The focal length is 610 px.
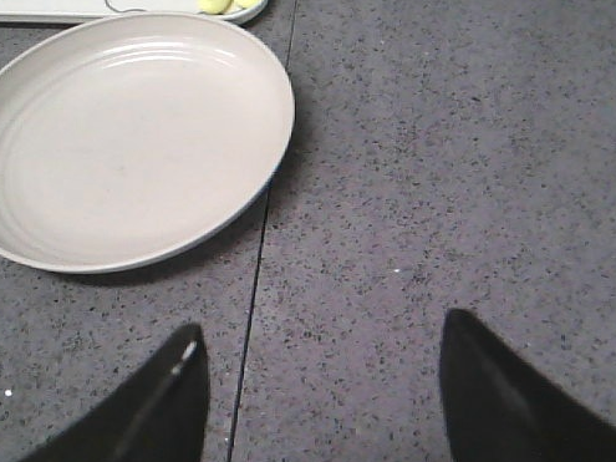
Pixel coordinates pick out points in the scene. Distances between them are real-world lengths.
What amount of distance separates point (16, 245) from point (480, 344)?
28.6 centimetres

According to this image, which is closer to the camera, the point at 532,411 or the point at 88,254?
the point at 532,411

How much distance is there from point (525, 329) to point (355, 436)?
0.300 feet

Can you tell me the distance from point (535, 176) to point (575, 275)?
0.063 m

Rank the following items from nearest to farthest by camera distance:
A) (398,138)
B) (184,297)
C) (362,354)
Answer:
(362,354) < (184,297) < (398,138)

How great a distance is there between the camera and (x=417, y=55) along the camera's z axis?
39.4 centimetres

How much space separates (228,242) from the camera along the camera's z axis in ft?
1.074

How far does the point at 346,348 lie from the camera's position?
0.285 meters

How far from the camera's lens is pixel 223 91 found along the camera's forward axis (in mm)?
391

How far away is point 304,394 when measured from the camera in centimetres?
27.6

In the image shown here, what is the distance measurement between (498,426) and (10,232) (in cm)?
31.0

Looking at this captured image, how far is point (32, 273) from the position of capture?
33.2 centimetres

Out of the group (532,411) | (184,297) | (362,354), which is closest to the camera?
(532,411)

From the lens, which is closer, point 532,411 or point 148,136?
point 532,411

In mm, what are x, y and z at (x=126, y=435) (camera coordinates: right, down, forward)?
(-23, 25, 79)

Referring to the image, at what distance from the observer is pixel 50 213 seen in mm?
350

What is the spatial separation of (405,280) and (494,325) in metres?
0.047

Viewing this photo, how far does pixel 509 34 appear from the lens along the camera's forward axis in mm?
396

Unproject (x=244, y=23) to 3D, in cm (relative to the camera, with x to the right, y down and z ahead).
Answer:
(-4.6, -15.0, 43.5)

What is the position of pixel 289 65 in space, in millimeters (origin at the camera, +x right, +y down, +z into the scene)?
(-13, -111, 403)

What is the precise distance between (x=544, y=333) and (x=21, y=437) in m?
0.237

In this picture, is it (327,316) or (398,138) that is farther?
(398,138)

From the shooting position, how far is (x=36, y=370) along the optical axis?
29.8 cm
